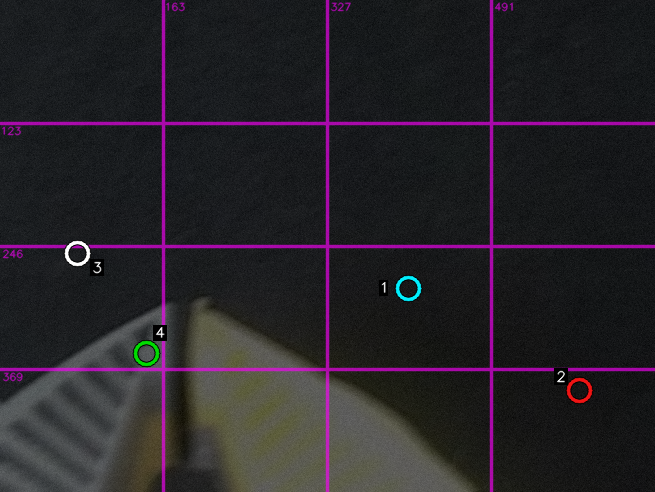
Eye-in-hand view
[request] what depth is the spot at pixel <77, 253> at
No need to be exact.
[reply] 173mm
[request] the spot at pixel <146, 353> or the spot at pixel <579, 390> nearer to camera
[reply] the spot at pixel <146, 353>
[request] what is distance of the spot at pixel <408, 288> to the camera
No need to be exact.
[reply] 181mm
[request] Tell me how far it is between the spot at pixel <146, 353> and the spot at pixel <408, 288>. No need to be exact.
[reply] 71mm
